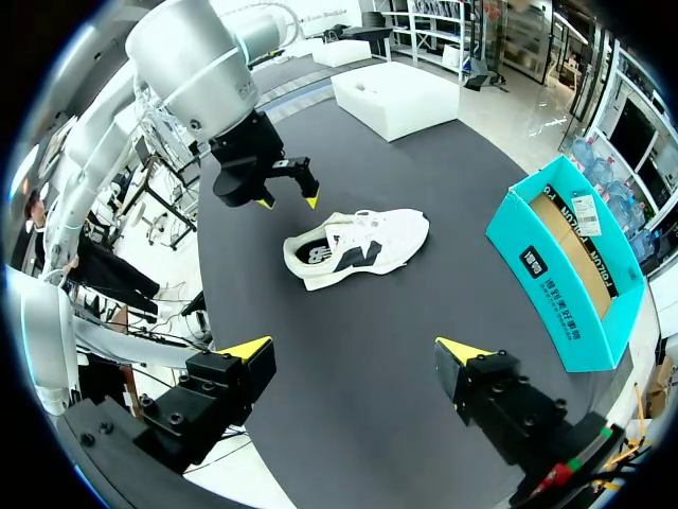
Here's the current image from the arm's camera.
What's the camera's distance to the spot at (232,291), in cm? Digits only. 49.0
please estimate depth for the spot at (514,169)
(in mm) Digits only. 499
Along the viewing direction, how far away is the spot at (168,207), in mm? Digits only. 1360
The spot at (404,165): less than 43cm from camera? No.
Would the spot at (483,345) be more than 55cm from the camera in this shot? No.
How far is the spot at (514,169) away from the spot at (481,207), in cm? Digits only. 22.6
